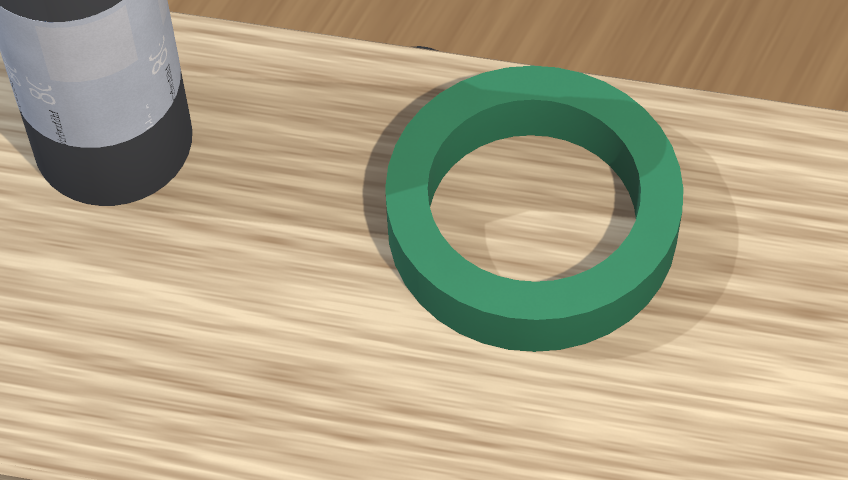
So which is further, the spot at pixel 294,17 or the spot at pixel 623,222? The spot at pixel 294,17.
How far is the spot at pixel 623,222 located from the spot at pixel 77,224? 20.0 centimeters.
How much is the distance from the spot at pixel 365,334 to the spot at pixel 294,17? 41.7 centimeters.
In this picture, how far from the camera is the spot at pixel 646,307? 76.9 centimeters.
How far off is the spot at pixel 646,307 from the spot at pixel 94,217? 20.5 centimeters.
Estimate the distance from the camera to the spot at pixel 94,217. 79.2 centimeters.
